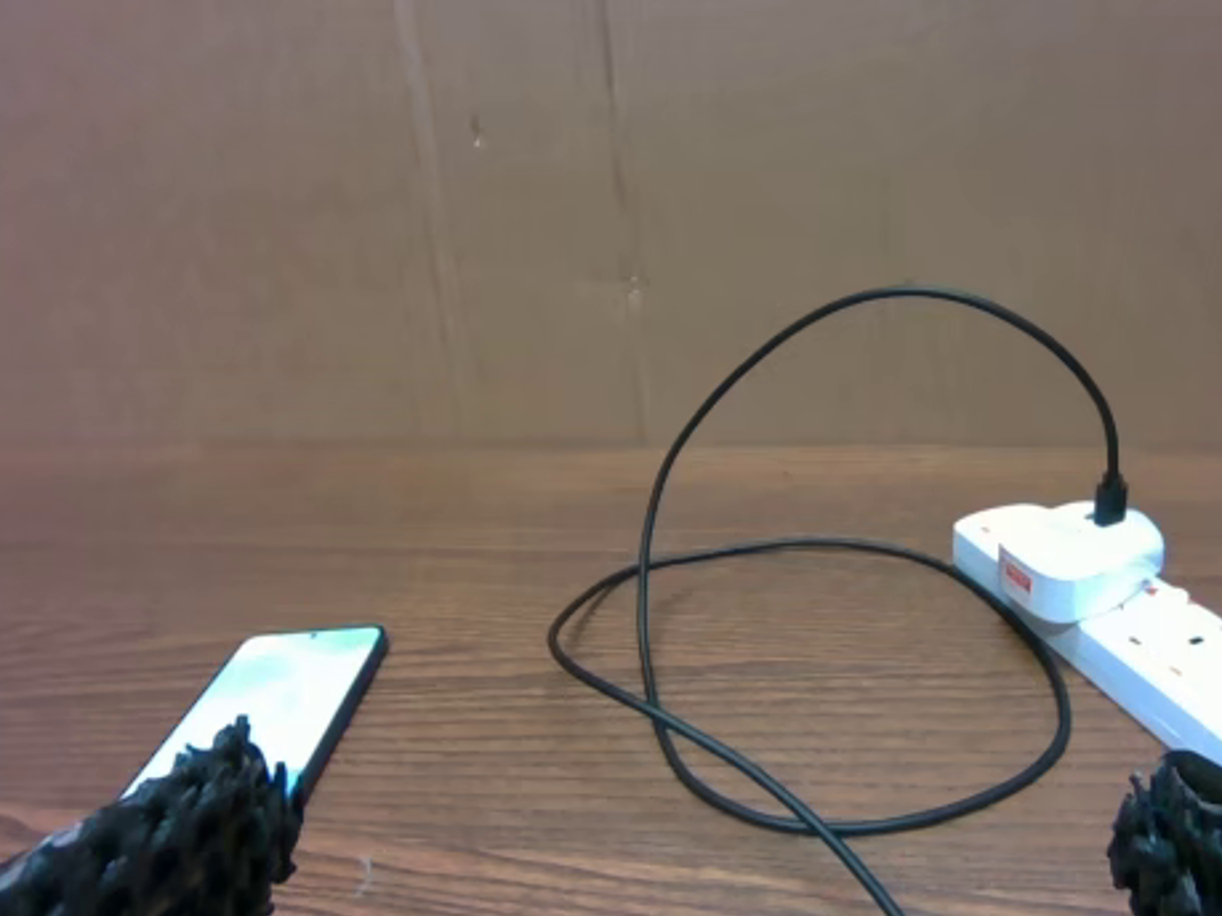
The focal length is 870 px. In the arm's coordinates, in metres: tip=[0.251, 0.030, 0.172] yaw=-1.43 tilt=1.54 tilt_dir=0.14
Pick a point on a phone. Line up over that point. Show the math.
Phone: at (294, 677)
Where the gripper would land: below the picture
Error right in the picture ≈ -0.219 m
Error up in the picture ≈ 0.252 m
Picture right, in the arm's axes = (cos(yaw), sin(yaw)) = (cos(-1.43), sin(-1.43)) = (0.140, -0.990)
Picture up, in the arm's axes = (-sin(yaw), cos(yaw)) = (0.990, 0.140)
Move = error right × picture right + error up × picture up = -0.219 × (0.140, -0.990) + 0.252 × (0.990, 0.140) = (0.219, 0.252) m
Goal = tip + move = (0.251, 0.030) + (0.219, 0.252) = (0.470, 0.282) m
Distance to move = √(0.219² + 0.252²) = 0.334 m
Already lined up (within 0.02 m)? 0.334 ≥ 0.02, so no
